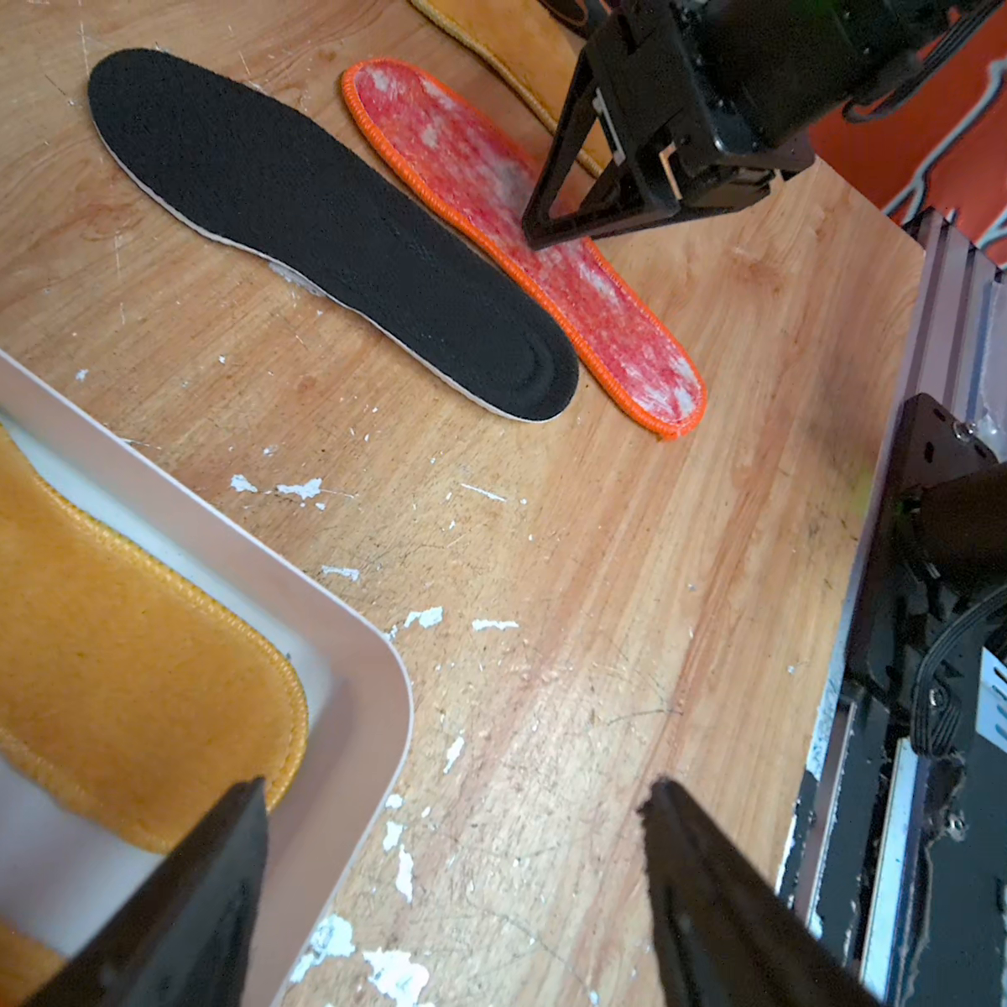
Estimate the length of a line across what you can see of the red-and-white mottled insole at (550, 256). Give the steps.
True span ≈ 23.7 cm
Edges: (364, 62), (702, 415)
Span in the image = √((702 - 364)² + (415 - 62)²) = 489 px
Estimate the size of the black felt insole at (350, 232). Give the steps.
True span ≈ 23.8 cm
Edges: (91, 75), (577, 371)
Span in the image = √((577 - 91)² + (371 - 75)²) = 569 px
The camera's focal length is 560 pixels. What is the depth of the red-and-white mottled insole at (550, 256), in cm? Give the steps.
Distance from the camera = focal length · true span / span in the image = 560 · 23.7 / 489 = 27.1 cm
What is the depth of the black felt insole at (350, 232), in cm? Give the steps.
Distance from the camera = focal length · true span / span in the image = 560 · 23.8 / 569 = 23.4 cm
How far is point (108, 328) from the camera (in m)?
0.204
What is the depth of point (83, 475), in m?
0.182
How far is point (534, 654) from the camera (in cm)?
21.8
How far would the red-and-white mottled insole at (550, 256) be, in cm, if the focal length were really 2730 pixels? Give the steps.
Distance from the camera = focal length · true span / span in the image = 2730 · 23.7 / 489 = 132.3 cm
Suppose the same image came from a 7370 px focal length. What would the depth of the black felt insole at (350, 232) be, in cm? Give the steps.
Distance from the camera = focal length · true span / span in the image = 7370 · 23.8 / 569 = 308.3 cm
